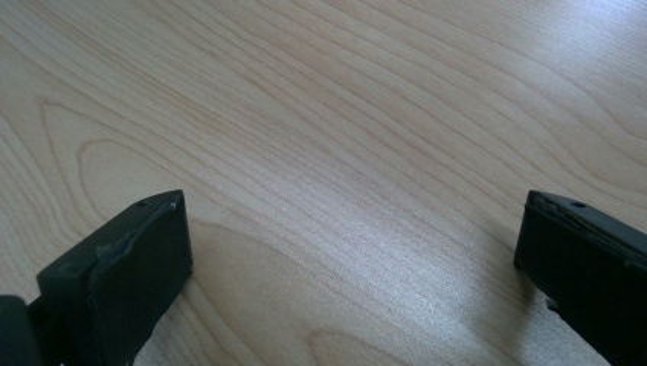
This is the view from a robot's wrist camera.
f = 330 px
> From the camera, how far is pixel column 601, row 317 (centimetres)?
Somewhere near 6.2 centimetres.
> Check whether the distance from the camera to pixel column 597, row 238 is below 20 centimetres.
Yes.
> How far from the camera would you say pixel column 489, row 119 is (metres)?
Close to 0.120 metres.
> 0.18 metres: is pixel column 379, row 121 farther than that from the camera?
No.
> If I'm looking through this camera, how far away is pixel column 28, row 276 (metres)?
Approximately 0.096 metres.
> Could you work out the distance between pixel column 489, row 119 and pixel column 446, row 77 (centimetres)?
About 2.4 centimetres apart.
